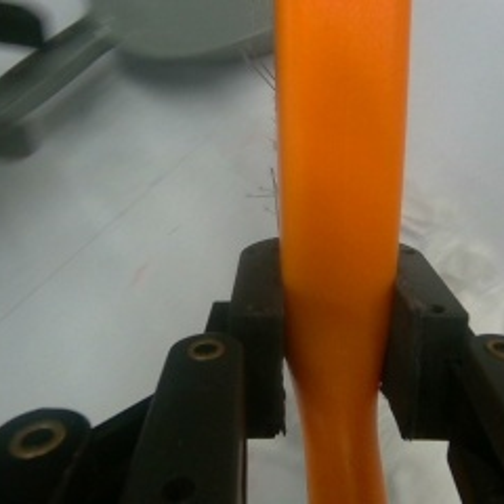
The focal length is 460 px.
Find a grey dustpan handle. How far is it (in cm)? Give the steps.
Location: (36, 78)
Edge pixels: (21, 61), (49, 98)
Span in pixels = sqrt((49 - 21)^2 + (98 - 61)^2) = 46 px
Real span: about 2.6 cm
Distance from the camera = focal length * real span / span in pixels = 460 * 2.6 / 46 = 26.0 cm
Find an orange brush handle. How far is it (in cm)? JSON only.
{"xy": [341, 38], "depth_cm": 7.3}
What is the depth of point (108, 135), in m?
0.285
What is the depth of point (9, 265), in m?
0.272
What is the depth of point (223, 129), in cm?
26.2
